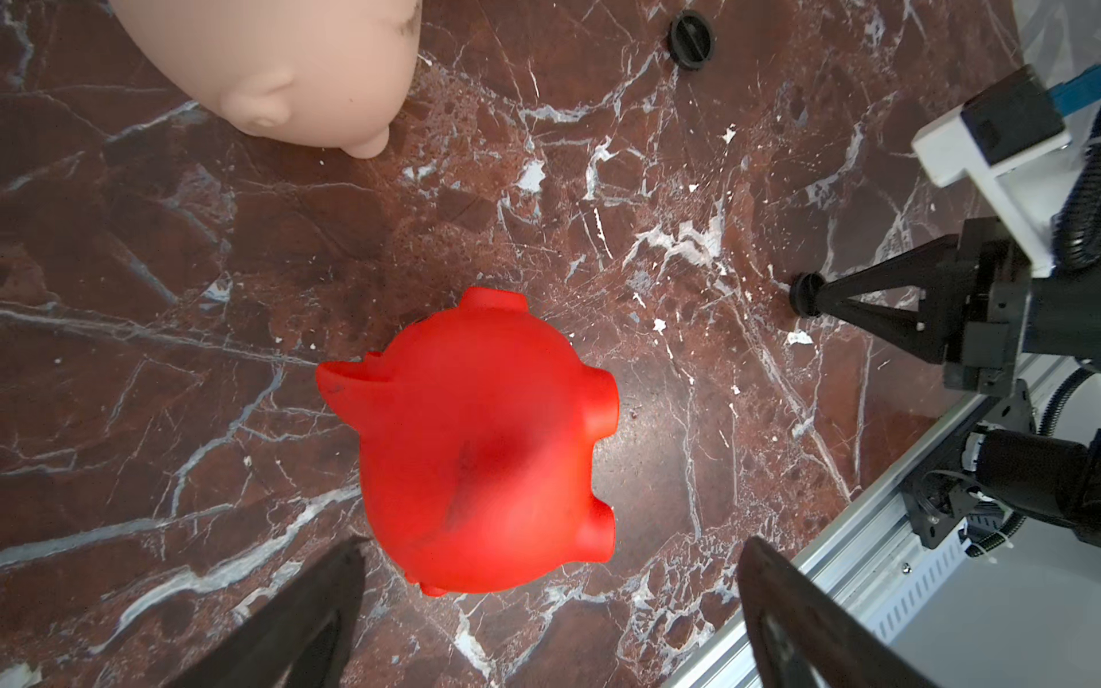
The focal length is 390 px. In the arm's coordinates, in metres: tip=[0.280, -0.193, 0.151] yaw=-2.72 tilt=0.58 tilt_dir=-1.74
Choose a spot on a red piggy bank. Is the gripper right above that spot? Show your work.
Red piggy bank: at (483, 440)
Going straight down, the gripper lands at: (511, 503)
Gap right in the image ≈ -0.009 m
Gap up in the image ≈ 0.021 m
Image right, in the arm's axes = (cos(yaw), sin(yaw)) = (cos(-2.72), sin(-2.72)) = (-0.912, -0.409)
Image up, in the arm's axes = (-sin(yaw), cos(yaw)) = (0.409, -0.912)
Move = gap right * image right + gap up * image up = -0.009 * (-0.912, -0.409) + 0.021 * (0.409, -0.912) = (0.017, -0.015) m
Goal = tip + move = (0.280, -0.193) + (0.017, -0.015) = (0.297, -0.208) m
Length of the move = sqrt(0.017^2 + (-0.015)^2) = 0.023 m
Lined up (within 0.02 m)? 0.023 >= 0.02, so no
